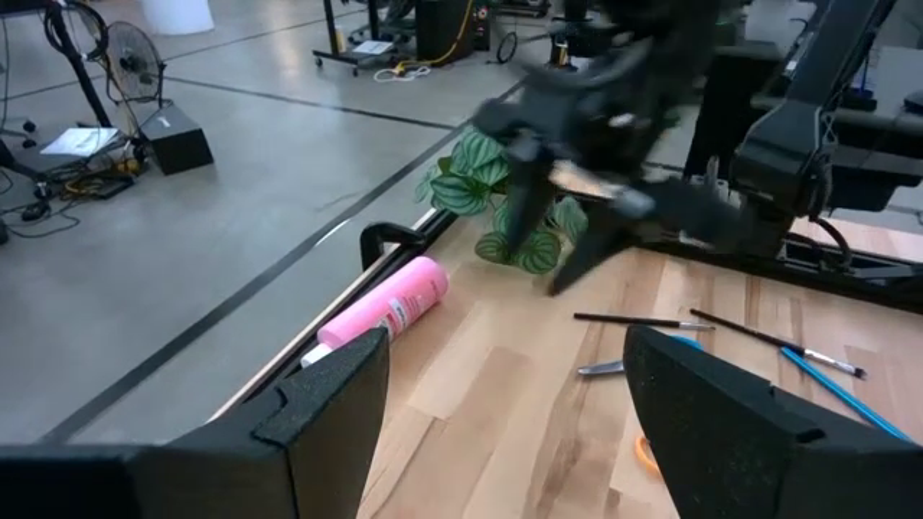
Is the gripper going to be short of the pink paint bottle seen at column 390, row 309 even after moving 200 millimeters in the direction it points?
Yes.
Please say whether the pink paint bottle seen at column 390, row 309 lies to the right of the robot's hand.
No.
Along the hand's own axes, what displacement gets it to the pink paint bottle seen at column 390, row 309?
81 millimeters to the left, 132 millimeters down, 298 millimeters forward.
